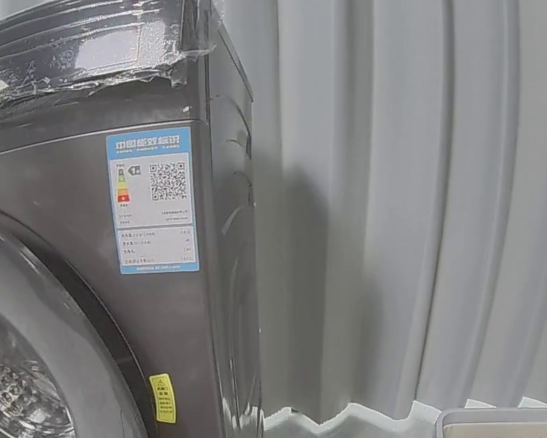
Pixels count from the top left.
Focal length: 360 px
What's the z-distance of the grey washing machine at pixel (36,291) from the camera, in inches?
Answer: 9.7
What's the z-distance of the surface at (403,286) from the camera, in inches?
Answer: 34.3
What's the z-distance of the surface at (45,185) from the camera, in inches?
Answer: 11.0
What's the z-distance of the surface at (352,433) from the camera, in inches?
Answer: 34.0
